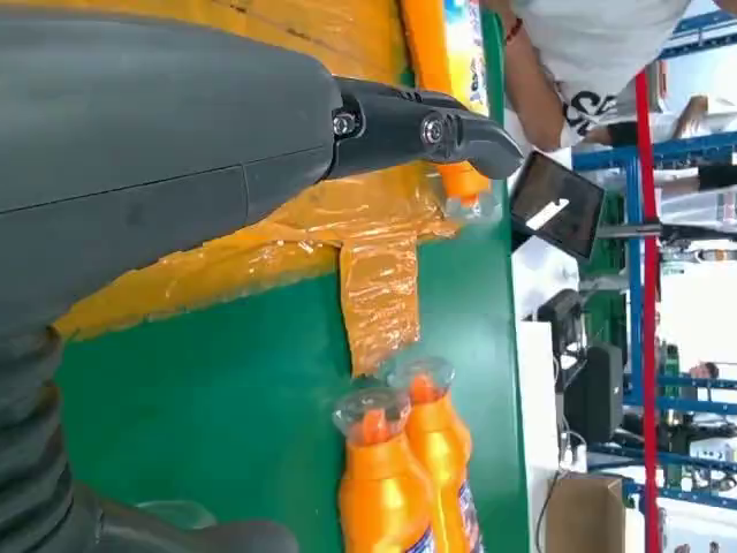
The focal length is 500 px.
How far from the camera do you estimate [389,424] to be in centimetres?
37.7

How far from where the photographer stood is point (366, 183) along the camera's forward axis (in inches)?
16.70

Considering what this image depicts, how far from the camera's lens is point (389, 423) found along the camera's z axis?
0.377m

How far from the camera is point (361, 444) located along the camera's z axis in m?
0.372

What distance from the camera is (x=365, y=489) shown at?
0.367 metres

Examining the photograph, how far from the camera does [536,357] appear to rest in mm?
775
